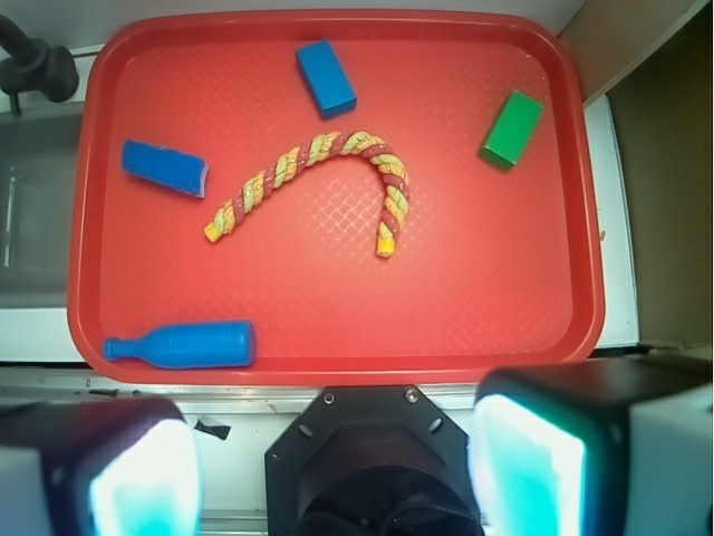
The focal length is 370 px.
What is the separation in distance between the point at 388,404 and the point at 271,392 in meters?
0.090

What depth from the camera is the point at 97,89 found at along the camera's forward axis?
0.286m

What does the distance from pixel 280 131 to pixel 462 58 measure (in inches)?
6.65

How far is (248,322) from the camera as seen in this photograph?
26.3cm

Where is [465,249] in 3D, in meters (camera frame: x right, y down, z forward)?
(0.102, -0.019, 0.294)

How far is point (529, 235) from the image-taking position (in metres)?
0.297

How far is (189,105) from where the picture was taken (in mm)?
297

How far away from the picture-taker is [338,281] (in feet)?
0.947

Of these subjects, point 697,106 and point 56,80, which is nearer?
point 697,106

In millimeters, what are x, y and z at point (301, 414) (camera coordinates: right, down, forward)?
(-27, 101, 262)

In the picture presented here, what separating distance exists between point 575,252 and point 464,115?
0.478ft

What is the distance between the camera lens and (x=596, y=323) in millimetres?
282

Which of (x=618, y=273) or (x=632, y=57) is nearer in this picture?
(x=632, y=57)

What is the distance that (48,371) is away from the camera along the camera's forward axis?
0.281m

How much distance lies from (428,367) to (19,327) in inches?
13.12

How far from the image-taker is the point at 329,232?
11.47 inches

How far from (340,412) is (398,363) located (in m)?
0.057

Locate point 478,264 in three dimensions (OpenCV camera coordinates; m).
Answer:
(0.111, -0.008, 0.293)

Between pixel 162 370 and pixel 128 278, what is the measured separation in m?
0.078

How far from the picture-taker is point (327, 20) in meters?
0.294
